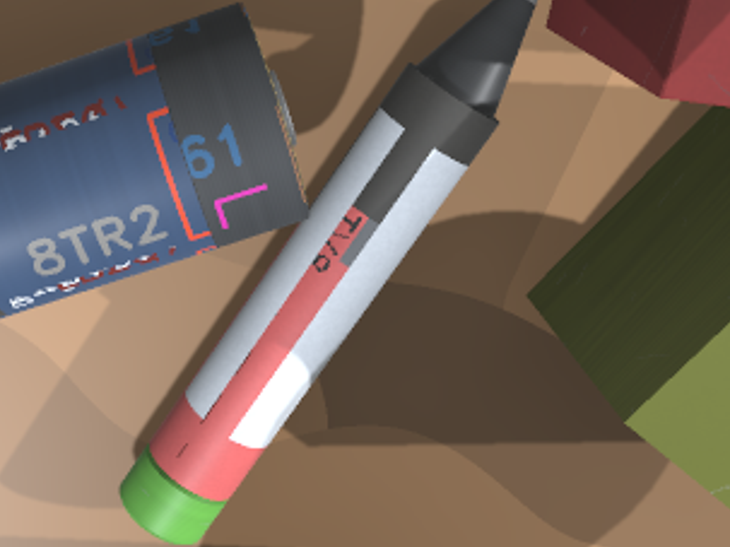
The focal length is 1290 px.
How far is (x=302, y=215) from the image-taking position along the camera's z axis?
0.19 meters

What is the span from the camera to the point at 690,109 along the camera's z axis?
21.9cm

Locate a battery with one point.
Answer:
(73, 177)

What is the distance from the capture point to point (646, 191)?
0.22 metres

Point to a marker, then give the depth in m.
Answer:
(328, 271), 0.201 m

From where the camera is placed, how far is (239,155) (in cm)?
17.4
